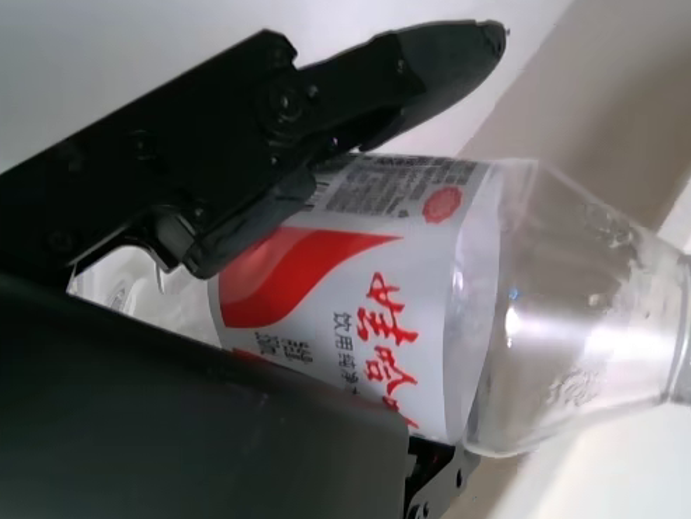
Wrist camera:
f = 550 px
Depth of pixel (46,213) from the viewer in inches?
2.7 inches

Find the depth of pixel (46,254). [inches]
2.7 inches

So how far away from us is pixel (173,3) in this picture in inches?
9.1 inches

How much distance separates the camera from pixel (53,246) in inches?
2.7 inches

Compute the norm of the vector from pixel (3,126) to pixel (46,254). [inches]
6.5 inches

